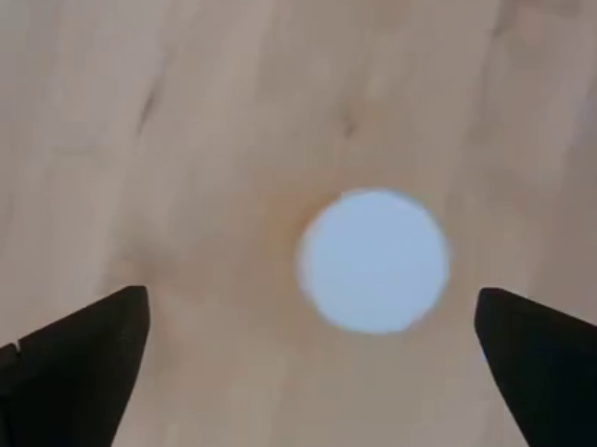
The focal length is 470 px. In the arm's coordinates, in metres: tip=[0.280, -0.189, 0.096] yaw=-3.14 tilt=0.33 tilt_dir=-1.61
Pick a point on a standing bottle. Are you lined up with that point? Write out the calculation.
Standing bottle: pixel (375, 259)
Where the gripper would land: (272, 262)
Gap right in the picture ≈ 0.028 m
Gap up in the picture ≈ 0.008 m
Picture right, in the arm's axes = (cos(yaw), sin(yaw)) = (cos(-3.14), sin(-3.14)) = (-1.000, -0.002)
Picture up, in the arm's axes = (-sin(yaw), cos(yaw)) = (0.002, -1.000)
Move = gap right × picture right + gap up × picture up = 0.028 × (-1.000, -0.002) + 0.008 × (0.002, -1.000) = (-0.028, -0.008) m
New position = tip + move = (0.280, -0.189) + (-0.028, -0.008) = (0.252, -0.197) m
Length of the move = √((-0.028)² + (-0.008)²) = 0.029 m
Lined up (within 0.02 m)? 0.029 ≥ 0.02, so no
